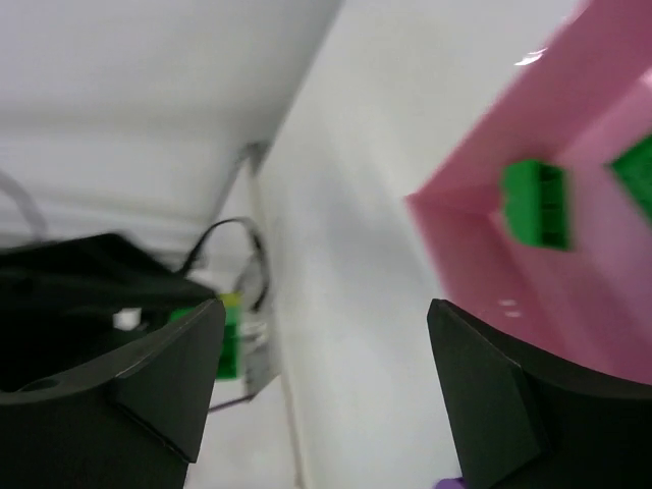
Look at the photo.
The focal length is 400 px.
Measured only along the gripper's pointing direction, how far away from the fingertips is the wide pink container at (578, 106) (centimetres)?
10.5 cm

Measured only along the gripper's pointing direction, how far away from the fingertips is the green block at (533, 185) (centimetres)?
8.0 cm

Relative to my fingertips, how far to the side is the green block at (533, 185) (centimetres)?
10.9 cm to the right

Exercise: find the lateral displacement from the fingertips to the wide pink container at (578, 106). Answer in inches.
5.1 in to the right

